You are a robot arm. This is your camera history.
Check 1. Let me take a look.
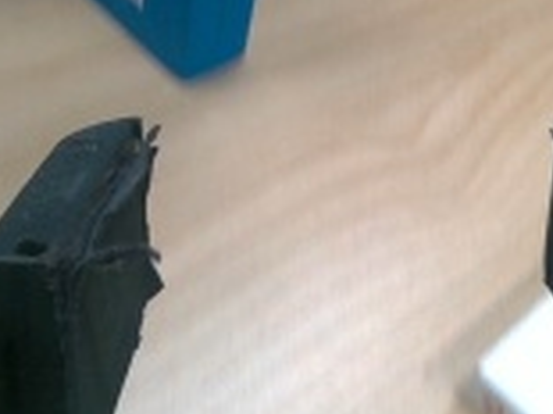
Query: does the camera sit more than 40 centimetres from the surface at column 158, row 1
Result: no
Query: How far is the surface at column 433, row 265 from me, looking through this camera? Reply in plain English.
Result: The surface at column 433, row 265 sits 23.7 centimetres from the camera.
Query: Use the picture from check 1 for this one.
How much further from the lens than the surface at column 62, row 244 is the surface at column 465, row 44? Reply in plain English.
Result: The depth of the surface at column 465, row 44 exceeds that of the surface at column 62, row 244 by 22.7 centimetres.
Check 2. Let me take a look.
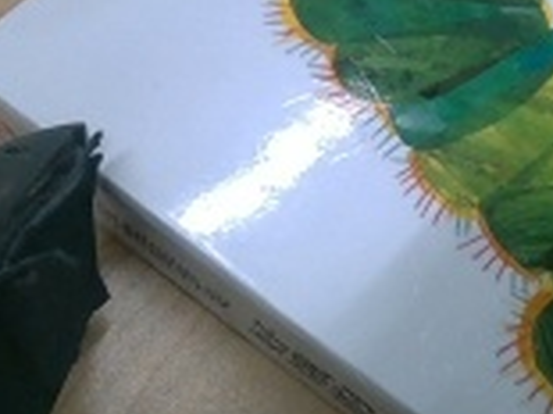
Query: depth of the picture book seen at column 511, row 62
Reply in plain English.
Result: The photo places the picture book seen at column 511, row 62 at a depth of 11.3 centimetres.
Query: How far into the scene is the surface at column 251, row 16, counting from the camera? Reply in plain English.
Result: The distance between the camera and the surface at column 251, row 16 comes out to 10.6 centimetres.
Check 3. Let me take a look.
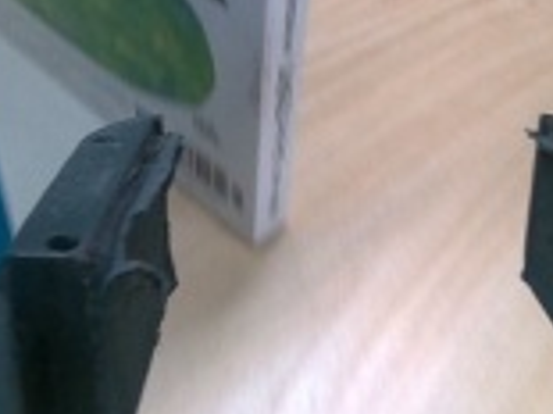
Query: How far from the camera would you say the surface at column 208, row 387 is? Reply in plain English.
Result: The depth at the surface at column 208, row 387 is 22.3 centimetres.
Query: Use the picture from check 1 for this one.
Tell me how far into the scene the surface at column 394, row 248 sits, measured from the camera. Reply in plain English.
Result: The camera sees the surface at column 394, row 248 at a depth of 23.9 centimetres.
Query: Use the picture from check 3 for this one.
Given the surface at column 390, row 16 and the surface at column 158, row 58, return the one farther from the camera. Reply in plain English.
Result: Between the surface at column 390, row 16 and the surface at column 158, row 58, the object deeper in the scene is the surface at column 390, row 16.
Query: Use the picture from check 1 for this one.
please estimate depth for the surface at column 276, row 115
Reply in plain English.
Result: The distance from the camera to the surface at column 276, row 115 is 26.0 centimetres.
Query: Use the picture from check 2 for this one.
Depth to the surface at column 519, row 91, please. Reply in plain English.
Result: The depth of the surface at column 519, row 91 is 10.9 centimetres.
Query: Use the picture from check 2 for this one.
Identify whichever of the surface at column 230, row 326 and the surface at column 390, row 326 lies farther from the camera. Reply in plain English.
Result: Seen from the camera, of the surface at column 230, row 326 and the surface at column 390, row 326 the further one is the surface at column 230, row 326.
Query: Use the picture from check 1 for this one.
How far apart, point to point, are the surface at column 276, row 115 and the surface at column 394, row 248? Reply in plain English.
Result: The real-world distance between the surface at column 276, row 115 and the surface at column 394, row 248 is approximately 6.0 centimetres.
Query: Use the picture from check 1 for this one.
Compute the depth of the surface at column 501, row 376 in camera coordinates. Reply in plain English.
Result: From the lens, the surface at column 501, row 376 is about 20.6 centimetres away.
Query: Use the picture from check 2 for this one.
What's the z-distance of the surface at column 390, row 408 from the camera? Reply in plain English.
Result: The range from the camera to the surface at column 390, row 408 is 8.8 centimetres.
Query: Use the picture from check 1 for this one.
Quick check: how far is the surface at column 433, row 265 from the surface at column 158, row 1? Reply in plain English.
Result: The 3D distance between the surface at column 433, row 265 and the surface at column 158, row 1 comes to 11.9 centimetres.
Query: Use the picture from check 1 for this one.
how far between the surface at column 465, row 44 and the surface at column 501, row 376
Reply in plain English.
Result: From the surface at column 465, row 44 to the surface at column 501, row 376 it is 14.3 centimetres.
